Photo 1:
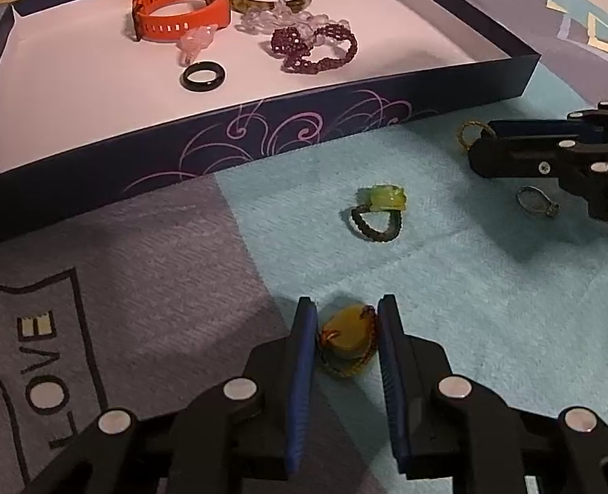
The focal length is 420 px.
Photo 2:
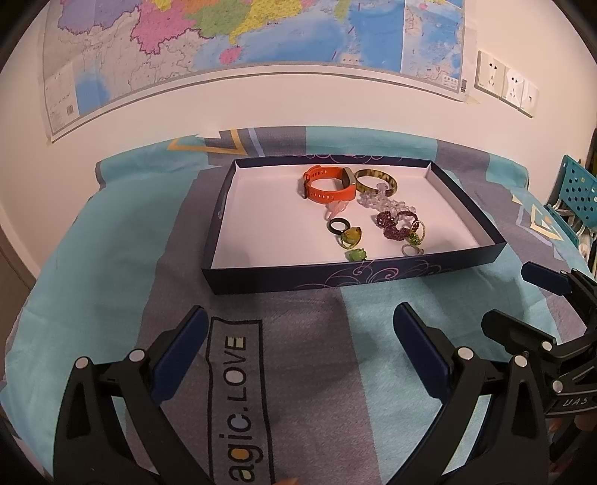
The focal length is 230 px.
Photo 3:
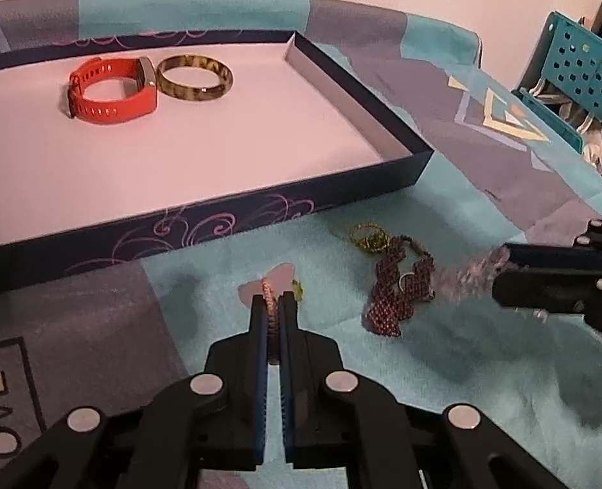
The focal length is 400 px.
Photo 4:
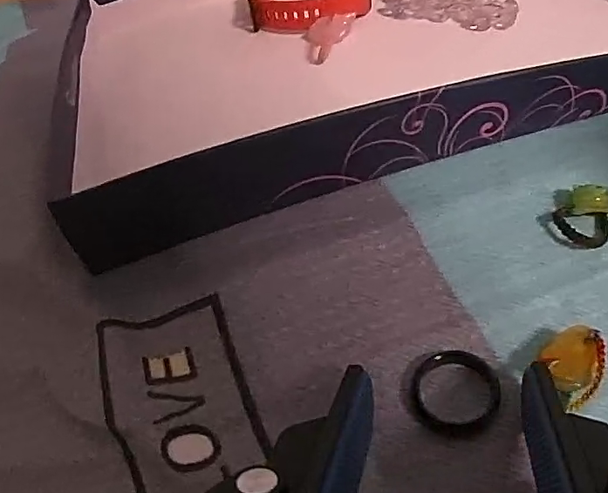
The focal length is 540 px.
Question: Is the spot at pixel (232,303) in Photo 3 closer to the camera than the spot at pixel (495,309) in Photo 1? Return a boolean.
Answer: False

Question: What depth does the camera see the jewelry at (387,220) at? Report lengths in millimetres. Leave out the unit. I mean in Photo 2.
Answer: 232

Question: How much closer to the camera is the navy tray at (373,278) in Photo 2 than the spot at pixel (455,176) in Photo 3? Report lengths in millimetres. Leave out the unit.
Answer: 123

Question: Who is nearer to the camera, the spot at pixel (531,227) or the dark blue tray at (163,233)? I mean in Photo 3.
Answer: dark blue tray at (163,233)

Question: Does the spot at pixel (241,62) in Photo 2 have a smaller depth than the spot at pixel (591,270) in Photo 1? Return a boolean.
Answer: False

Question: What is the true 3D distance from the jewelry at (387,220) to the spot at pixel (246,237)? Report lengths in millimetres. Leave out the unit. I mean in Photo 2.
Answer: 147

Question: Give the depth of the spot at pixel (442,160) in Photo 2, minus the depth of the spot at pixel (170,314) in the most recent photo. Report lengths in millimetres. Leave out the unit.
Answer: 219

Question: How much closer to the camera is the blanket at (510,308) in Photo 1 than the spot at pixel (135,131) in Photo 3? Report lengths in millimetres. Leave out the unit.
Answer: 87

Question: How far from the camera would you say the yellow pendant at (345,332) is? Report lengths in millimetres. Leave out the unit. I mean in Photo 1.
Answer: 122

